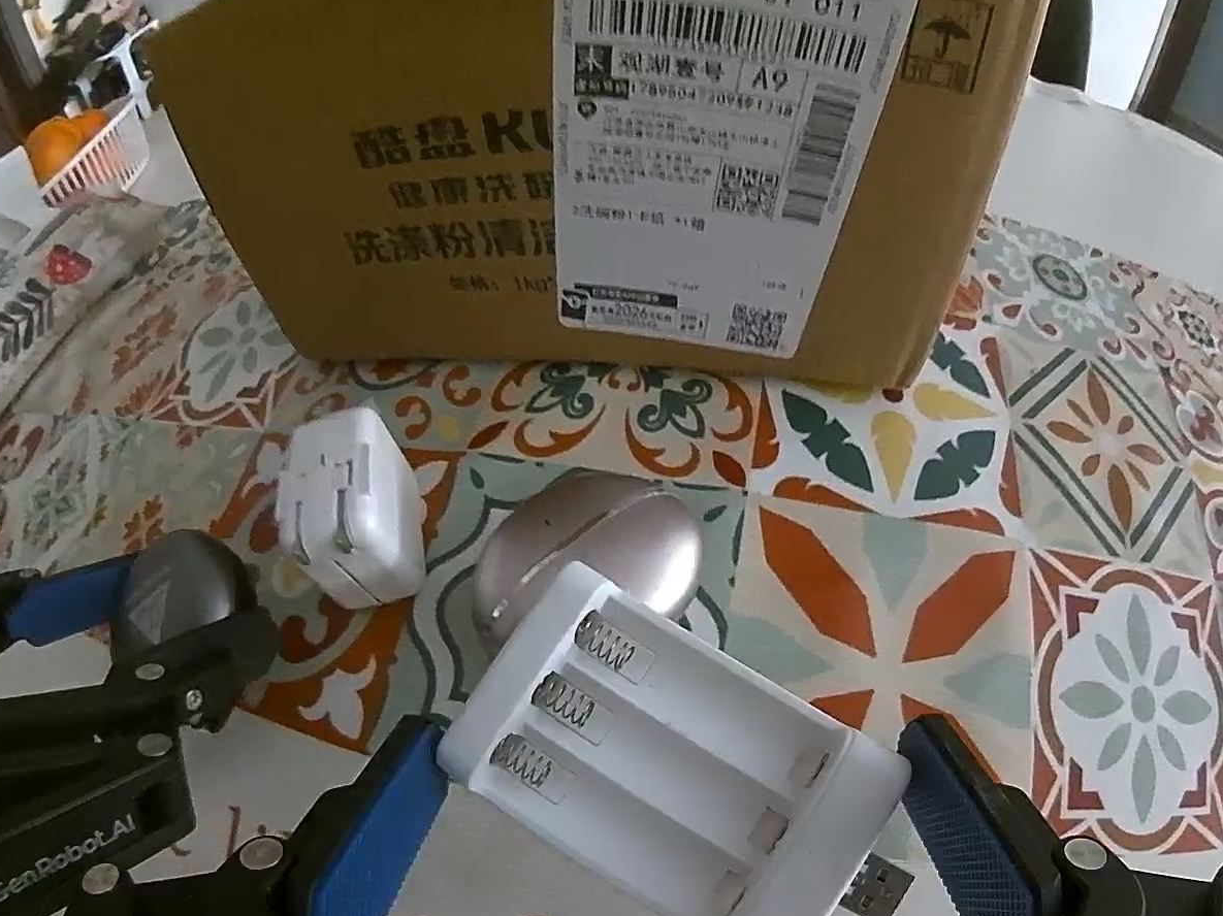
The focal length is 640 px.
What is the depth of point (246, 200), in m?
0.143
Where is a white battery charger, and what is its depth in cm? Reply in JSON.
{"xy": [674, 769], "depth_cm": 10.9}
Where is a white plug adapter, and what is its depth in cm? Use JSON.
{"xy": [349, 505], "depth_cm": 14.3}
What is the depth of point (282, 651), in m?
0.173
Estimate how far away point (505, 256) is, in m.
0.166
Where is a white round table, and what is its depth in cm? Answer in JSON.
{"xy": [1128, 150], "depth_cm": 33.2}
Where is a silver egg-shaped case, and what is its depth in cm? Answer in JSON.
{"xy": [602, 531], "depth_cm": 15.6}
